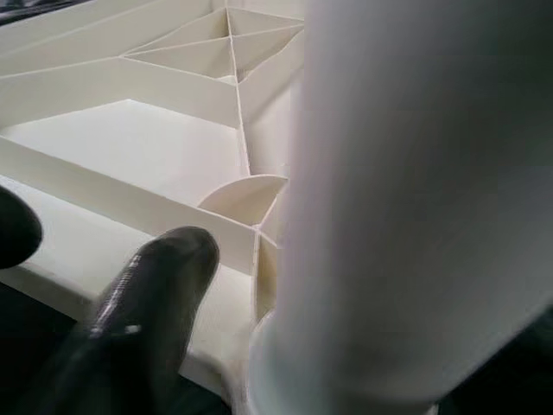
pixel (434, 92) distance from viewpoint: 0.071 m.
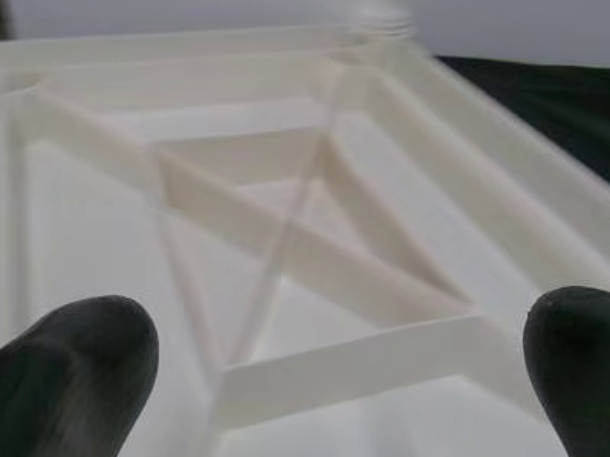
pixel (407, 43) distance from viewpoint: 0.481 m.
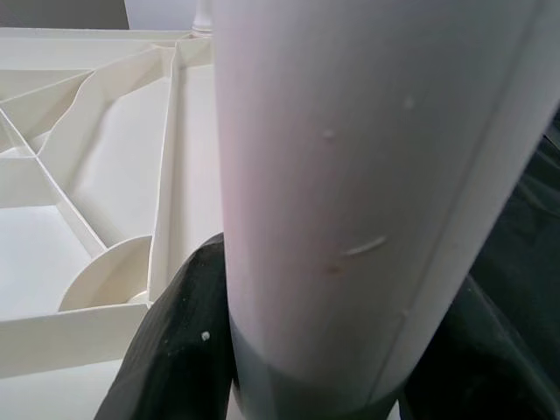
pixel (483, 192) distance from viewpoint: 0.053 m.
